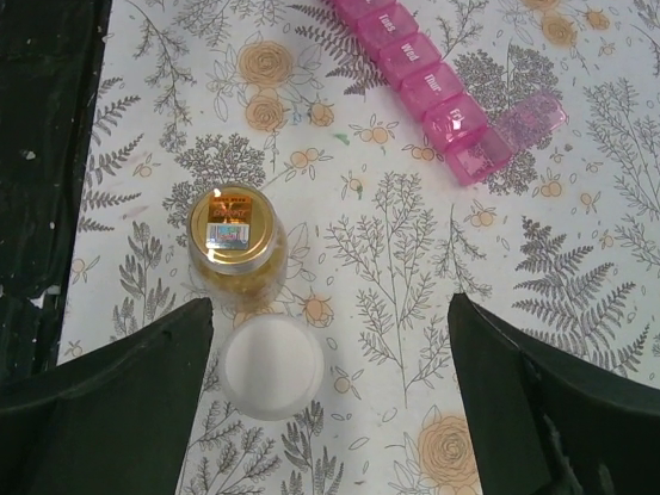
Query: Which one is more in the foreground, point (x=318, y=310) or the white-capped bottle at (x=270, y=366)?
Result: The white-capped bottle at (x=270, y=366)
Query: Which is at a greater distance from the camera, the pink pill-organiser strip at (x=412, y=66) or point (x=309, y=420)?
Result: The pink pill-organiser strip at (x=412, y=66)
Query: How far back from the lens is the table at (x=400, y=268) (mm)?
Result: 308 mm
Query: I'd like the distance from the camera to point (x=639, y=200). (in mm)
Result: 339 mm
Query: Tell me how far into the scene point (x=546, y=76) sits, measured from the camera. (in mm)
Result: 362 mm
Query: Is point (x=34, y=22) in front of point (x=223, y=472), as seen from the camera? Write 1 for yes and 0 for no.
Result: 0
